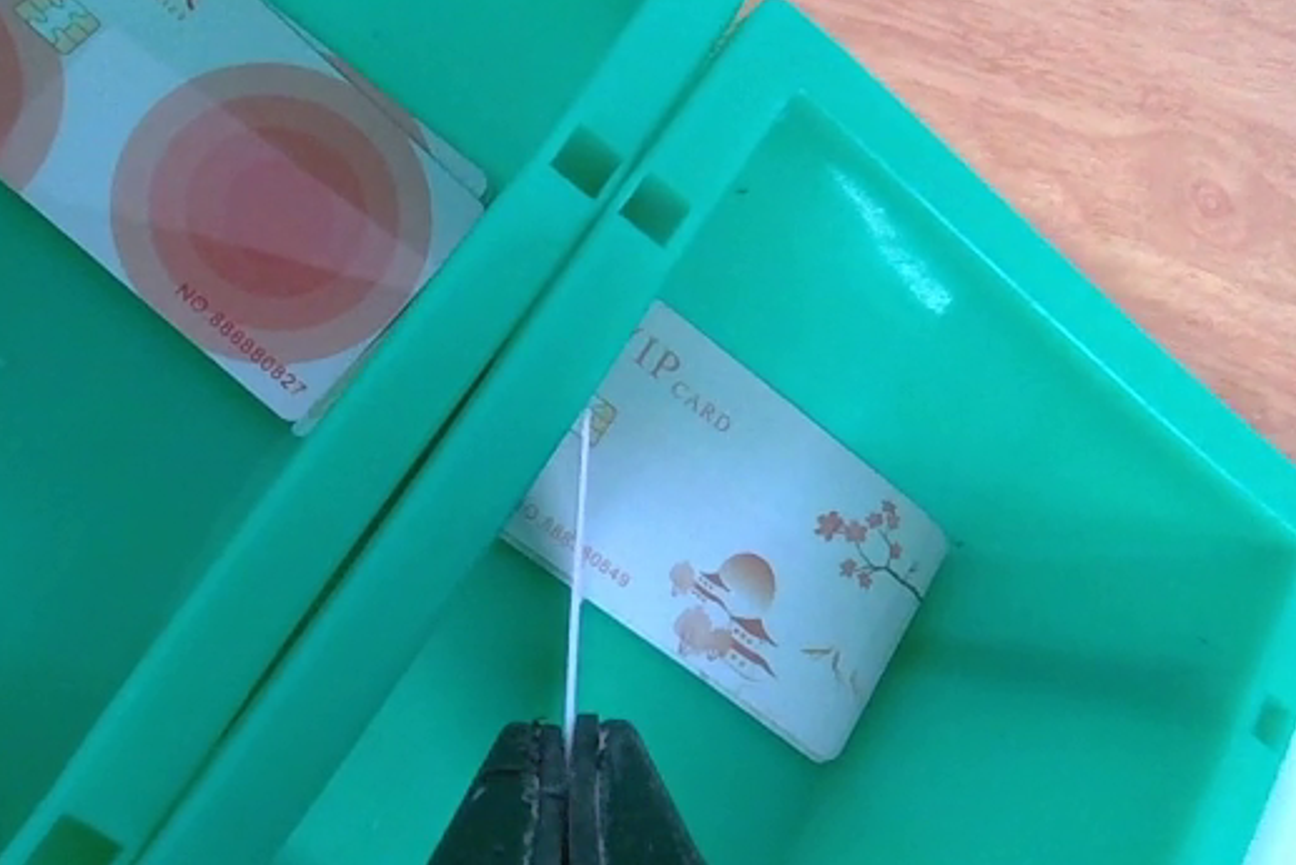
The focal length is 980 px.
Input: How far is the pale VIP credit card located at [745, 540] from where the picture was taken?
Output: 19.3 cm
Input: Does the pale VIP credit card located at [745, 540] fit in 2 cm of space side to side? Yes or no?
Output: no
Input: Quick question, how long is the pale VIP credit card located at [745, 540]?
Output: 7.8 cm
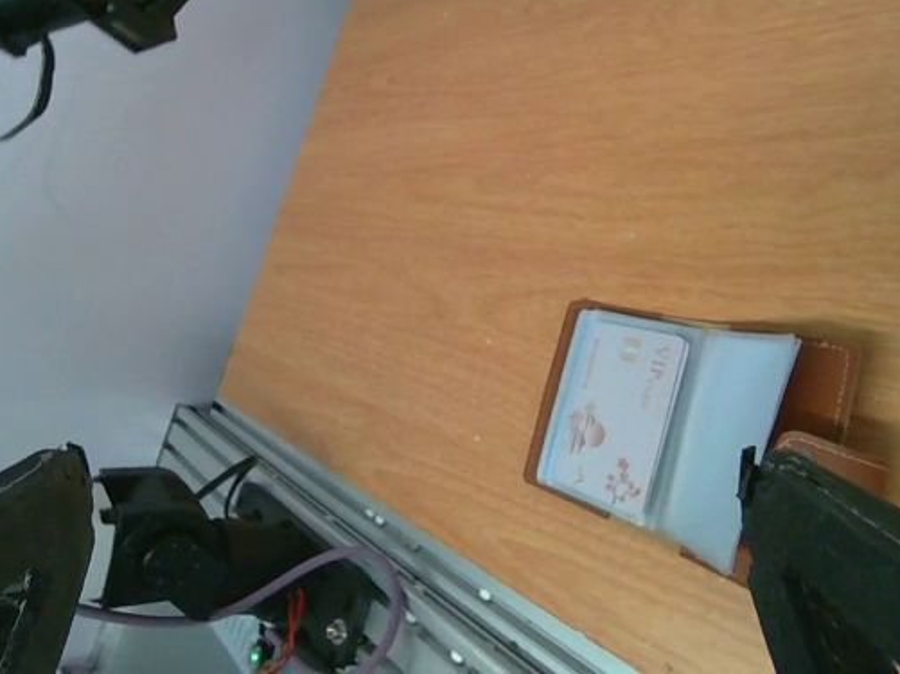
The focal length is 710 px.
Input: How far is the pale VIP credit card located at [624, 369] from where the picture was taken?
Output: 35.2 cm
